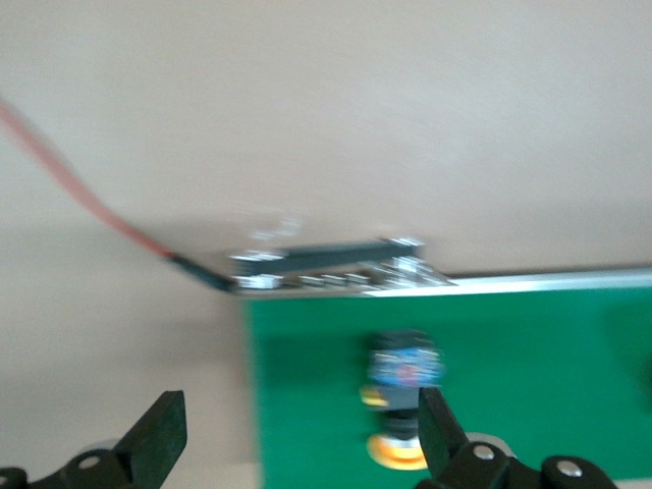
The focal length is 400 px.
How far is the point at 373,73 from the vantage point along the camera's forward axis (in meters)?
0.28

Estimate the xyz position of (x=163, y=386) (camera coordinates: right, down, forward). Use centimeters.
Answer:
(-13.7, 11.4, 32.4)

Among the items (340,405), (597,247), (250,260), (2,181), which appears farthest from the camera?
(597,247)

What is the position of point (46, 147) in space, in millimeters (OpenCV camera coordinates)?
(-204, -74, 283)

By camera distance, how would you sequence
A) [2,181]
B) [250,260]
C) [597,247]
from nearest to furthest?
1. [250,260]
2. [2,181]
3. [597,247]

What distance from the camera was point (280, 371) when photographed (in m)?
0.26

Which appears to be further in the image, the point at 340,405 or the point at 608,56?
the point at 608,56

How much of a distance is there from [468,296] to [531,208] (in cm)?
11.3

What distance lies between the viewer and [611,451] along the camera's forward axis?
27.5 cm

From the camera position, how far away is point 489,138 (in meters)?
0.30

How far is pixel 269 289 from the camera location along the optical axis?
0.25 m

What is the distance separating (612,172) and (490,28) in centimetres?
14.9

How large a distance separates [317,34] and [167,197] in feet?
0.53

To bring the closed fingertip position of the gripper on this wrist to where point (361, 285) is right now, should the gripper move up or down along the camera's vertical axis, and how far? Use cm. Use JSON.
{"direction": "up", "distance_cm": 3.9}

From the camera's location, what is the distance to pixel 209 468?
1.120 feet

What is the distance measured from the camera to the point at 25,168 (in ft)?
0.93

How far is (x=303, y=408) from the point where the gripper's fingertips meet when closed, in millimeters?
107

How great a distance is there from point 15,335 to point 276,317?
0.22 metres

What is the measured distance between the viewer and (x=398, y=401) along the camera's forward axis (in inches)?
10.17

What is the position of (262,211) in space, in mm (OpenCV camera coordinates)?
(-51, -29, 300)

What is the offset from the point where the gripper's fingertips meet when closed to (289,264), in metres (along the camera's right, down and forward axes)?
(-0.014, -0.053, 0.083)

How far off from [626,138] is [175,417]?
361 mm

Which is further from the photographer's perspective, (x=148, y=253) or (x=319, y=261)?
(x=148, y=253)

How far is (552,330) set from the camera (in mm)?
258

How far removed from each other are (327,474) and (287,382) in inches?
2.87

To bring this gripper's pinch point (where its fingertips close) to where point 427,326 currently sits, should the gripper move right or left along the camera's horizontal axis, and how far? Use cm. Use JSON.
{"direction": "right", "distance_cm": 7.3}
